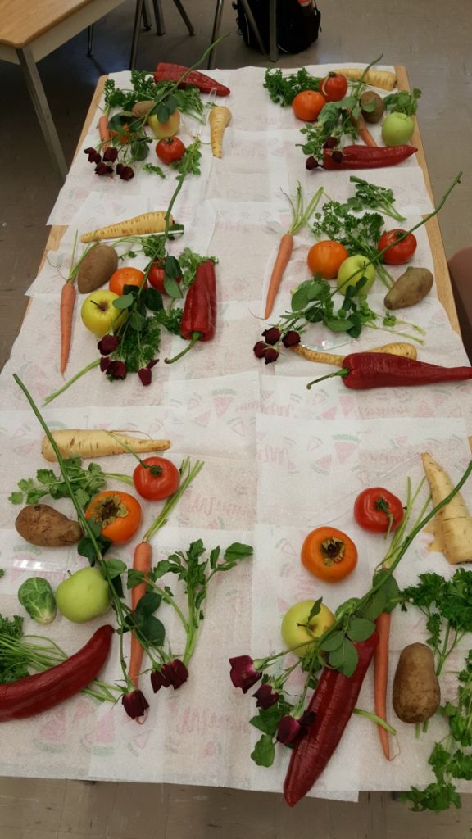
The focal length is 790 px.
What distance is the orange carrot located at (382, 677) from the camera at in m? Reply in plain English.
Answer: The range from the camera to the orange carrot located at (382, 677) is 1.005 meters.
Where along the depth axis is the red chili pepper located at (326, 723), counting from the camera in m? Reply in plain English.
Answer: The red chili pepper located at (326, 723) has a depth from the camera of 0.961 meters.
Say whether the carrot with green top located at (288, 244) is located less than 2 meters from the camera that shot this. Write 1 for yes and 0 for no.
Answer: 1
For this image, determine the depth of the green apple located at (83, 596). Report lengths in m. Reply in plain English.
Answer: The depth at the green apple located at (83, 596) is 1.039 meters.
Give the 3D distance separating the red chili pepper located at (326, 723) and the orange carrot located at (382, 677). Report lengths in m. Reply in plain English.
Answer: The distance from the red chili pepper located at (326, 723) to the orange carrot located at (382, 677) is 0.097 meters.
